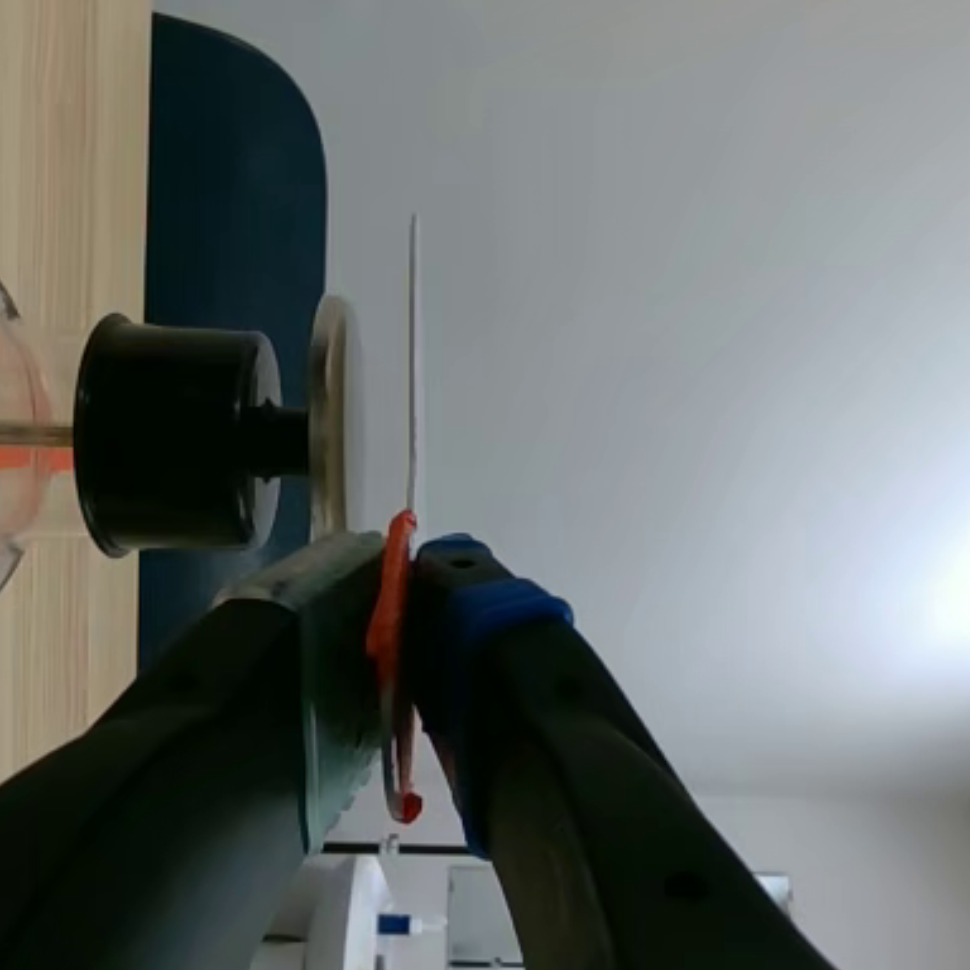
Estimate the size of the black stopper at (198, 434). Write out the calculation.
Physical size ≈ 3.5 cm
Opposite edges: (74, 434), (306, 434)
Size in pixels = 306 - 74 = 232 px
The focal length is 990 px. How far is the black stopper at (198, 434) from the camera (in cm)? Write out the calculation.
Depth = focal length * physical size / size in pixels = 990 * 3.5 / 232 = 14.9 cm
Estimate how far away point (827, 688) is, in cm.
197.8
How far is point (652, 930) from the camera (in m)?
0.064
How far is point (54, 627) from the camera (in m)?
0.443
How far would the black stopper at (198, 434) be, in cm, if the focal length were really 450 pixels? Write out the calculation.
Depth = focal length * physical size / size in pixels = 450 * 3.5 / 232 = 6.8 cm
